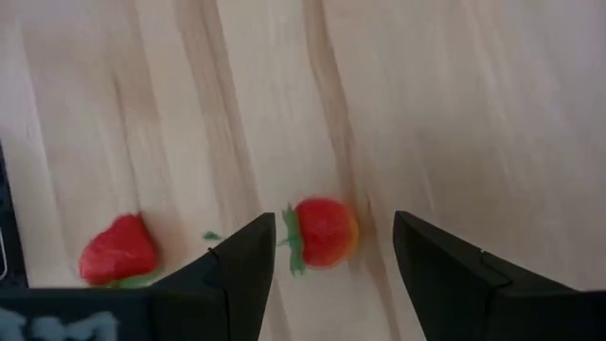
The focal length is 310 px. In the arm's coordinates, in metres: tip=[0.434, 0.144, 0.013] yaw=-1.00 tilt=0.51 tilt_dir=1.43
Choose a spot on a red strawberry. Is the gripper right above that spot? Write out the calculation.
Red strawberry: at (323, 232)
Where the gripper would land: (334, 224)
Gap right in the picture ≈ -0.003 m
Gap up in the picture ≈ -0.003 m
Picture right, in the arm's axes = (cos(yaw), sin(yaw)) = (cos(-1.00), sin(-1.00)) = (0.540, -0.841)
Picture up, in the arm's axes = (-sin(yaw), cos(yaw)) = (0.841, 0.540)
Move = gap right * picture right + gap up * picture up = -0.003 * (0.540, -0.841) + (-0.003) * (0.841, 0.540) = (-0.004, 0.001) m
Goal = tip + move = (0.434, 0.144) + (-0.004, 0.001) = (0.430, 0.145) m
Length of the move = sqrt((-0.004)^2 + 0.001^2) = 0.004 m
Lined up (within 0.02 m)? 0.004 < 0.02, so yes
